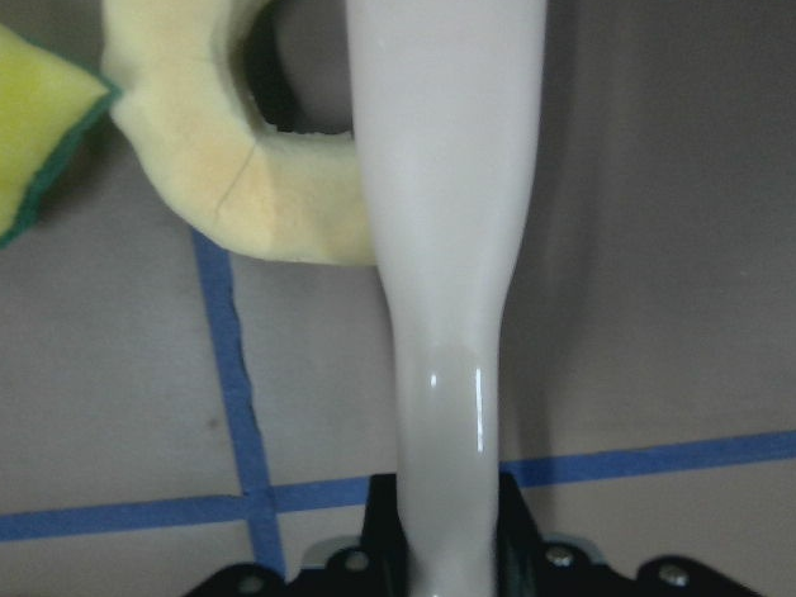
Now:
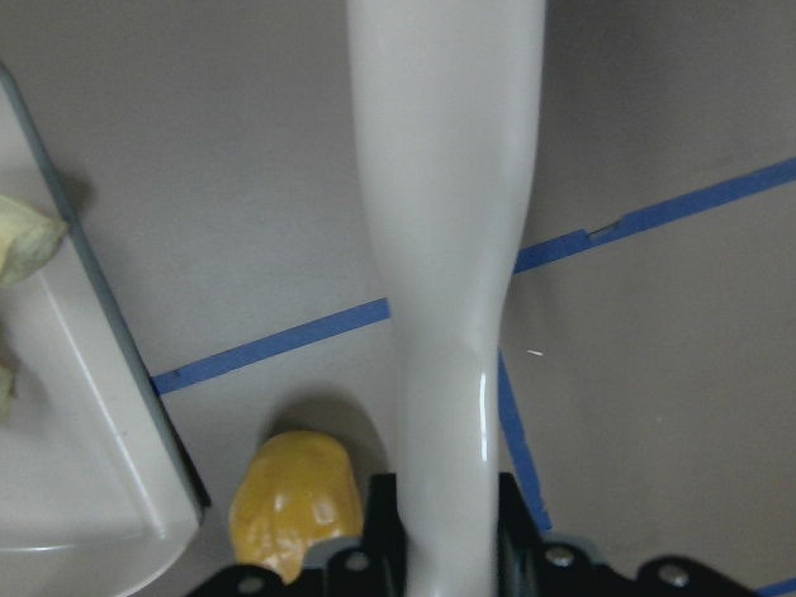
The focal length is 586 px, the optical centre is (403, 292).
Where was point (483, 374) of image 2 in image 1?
moved
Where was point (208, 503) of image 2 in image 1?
out of view
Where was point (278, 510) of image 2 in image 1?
out of view
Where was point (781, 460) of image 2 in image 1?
out of view
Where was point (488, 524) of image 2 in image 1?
moved
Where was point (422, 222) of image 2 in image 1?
moved
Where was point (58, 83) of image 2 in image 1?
out of view
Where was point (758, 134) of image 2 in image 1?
[650, 408]
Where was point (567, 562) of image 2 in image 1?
on the gripper
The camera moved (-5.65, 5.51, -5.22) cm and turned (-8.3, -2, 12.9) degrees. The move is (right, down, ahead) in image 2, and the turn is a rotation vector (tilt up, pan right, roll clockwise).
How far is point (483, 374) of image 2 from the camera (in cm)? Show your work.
Same point in image 1: it moved, so can't triangulate
Estimated depth ~ 12.8 cm
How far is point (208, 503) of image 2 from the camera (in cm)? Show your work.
Same point in image 1: out of view, so can't triangulate
Estimated depth ~ 29.1 cm
